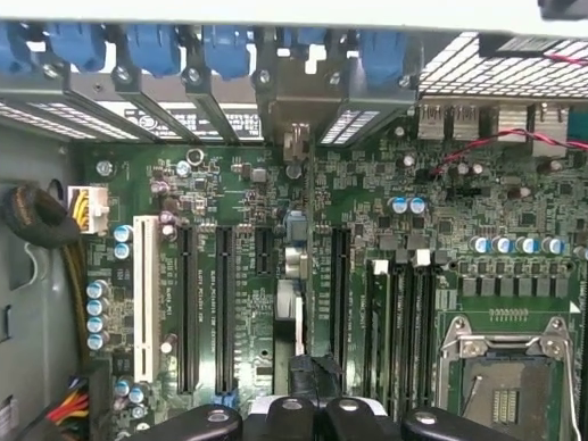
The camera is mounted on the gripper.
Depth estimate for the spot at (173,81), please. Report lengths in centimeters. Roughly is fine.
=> 13
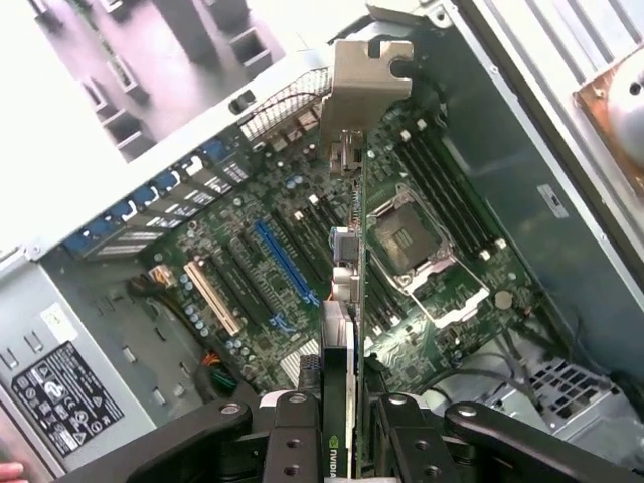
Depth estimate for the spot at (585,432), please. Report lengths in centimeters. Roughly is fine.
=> 34
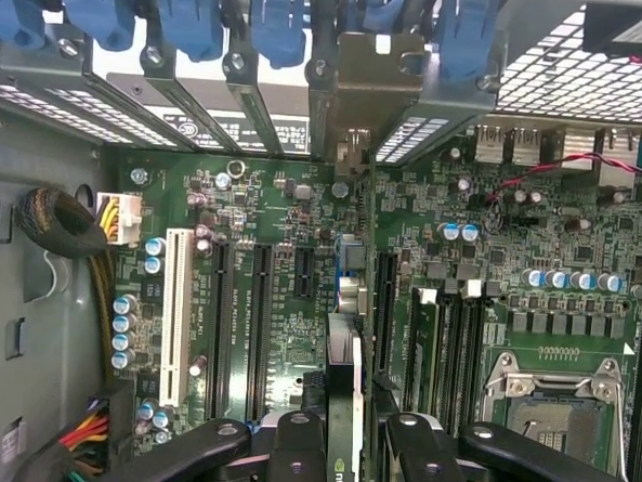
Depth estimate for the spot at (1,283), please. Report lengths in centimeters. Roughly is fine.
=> 15
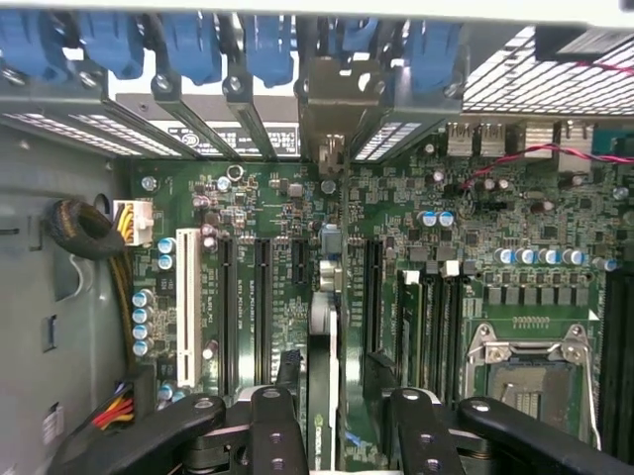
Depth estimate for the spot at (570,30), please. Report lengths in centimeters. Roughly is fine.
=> 8
